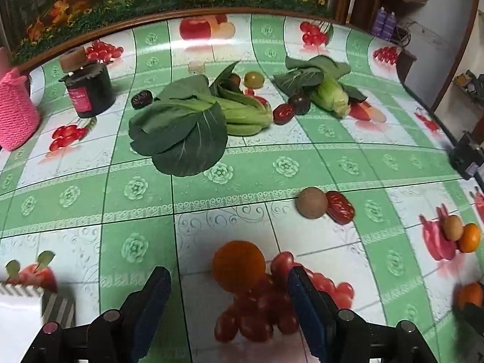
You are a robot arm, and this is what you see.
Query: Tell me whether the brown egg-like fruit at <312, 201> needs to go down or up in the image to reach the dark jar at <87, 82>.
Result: Up.
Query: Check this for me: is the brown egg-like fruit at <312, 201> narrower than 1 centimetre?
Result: No.
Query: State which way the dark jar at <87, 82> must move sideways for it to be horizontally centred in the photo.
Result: Right.
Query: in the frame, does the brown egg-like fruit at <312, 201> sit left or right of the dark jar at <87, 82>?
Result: Right.
